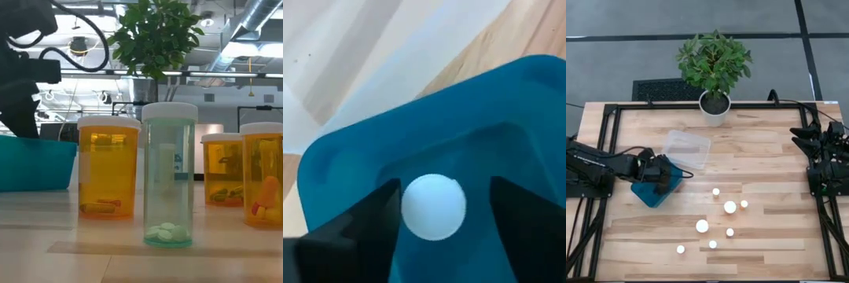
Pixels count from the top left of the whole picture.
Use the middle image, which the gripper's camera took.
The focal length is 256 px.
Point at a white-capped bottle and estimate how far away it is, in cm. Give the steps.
Position in the image: (434, 206)
Edges: (434, 174), (434, 241)
Size in the image = 241 − 174 = 67 px
Physical size ≈ 2.5 cm
Depth = focal length × physical size / size in the image = 256 × 2.5 / 67 = 9.6 cm
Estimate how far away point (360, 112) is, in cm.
18.4
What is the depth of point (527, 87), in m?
0.121
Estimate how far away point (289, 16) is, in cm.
21.0
